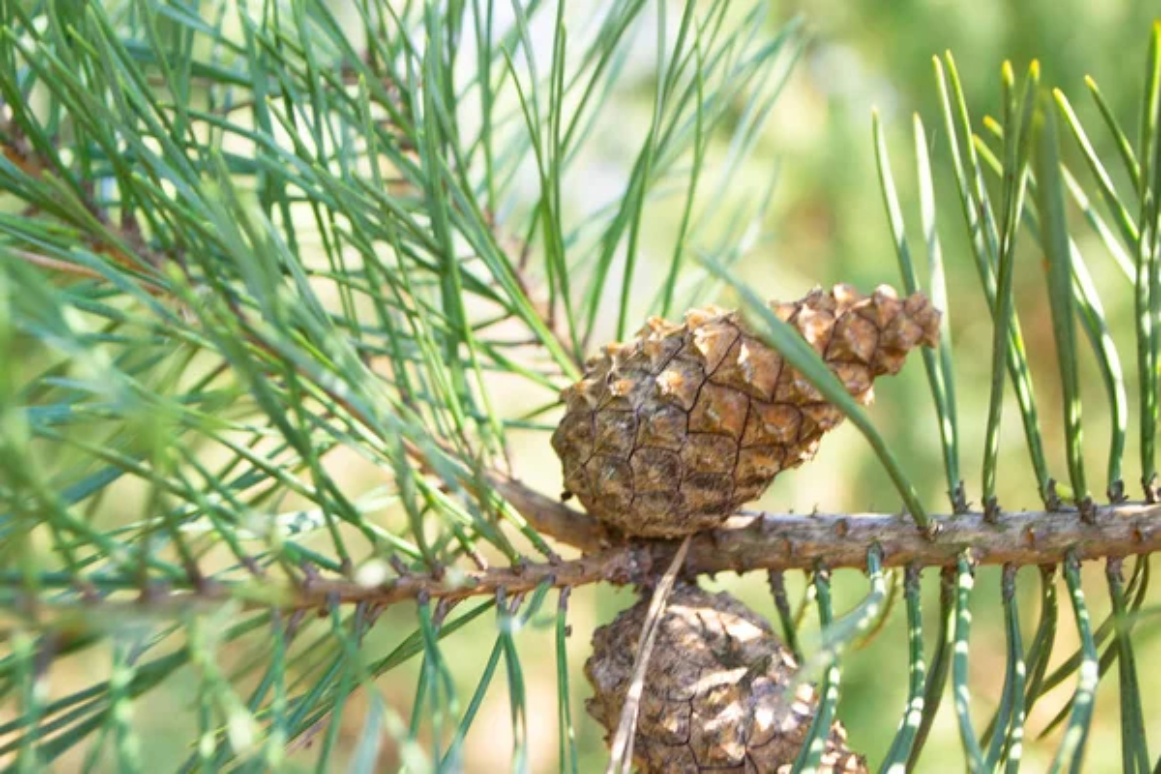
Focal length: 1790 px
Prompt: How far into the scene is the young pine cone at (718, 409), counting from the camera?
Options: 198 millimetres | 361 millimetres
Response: 198 millimetres

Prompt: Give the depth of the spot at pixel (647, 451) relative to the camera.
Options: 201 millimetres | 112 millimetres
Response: 201 millimetres

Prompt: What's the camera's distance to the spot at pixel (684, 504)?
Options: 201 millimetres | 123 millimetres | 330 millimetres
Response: 201 millimetres

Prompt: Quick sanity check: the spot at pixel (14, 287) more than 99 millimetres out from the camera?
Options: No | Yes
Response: Yes

